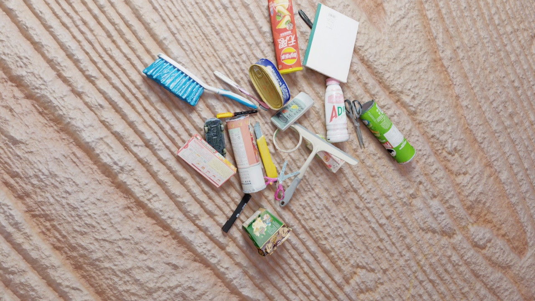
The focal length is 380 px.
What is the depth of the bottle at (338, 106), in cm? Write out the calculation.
Edge pixels: (333, 78), (336, 142)
Real span across the view ≈ 19.8 cm
Span in the image = sqrt((336 - 333)^2 + (142 - 78)^2) = 64 px
Distance = focal length * real span / span in the image = 380 * 19.8 / 64 = 117.6 cm
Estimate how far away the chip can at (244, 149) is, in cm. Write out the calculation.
Edge pixels: (237, 117), (255, 192)
Real span across the view ≈ 22.1 cm
Span in the image = sqrt((255 - 237)^2 + (192 - 117)^2) = 77 px
Distance = focal length * real span / span in the image = 380 * 22.1 / 77 = 109.1 cm
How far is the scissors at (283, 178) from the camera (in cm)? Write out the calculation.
Edge pixels: (286, 160), (277, 200)
Real span across the view ≈ 12.2 cm
Span in the image = sqrt((286 - 277)^2 + (200 - 160)^2) = 41 px
Distance = focal length * real span / span in the image = 380 * 12.2 / 41 = 113.1 cm
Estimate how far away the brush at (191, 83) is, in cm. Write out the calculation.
Edge pixels: (157, 54), (256, 108)
Real span across the view ≈ 30.9 cm
Span in the image = sqrt((256 - 157)^2 + (108 - 54)^2) = 113 px
Distance = focal length * real span / span in the image = 380 * 30.9 / 113 = 103.9 cm
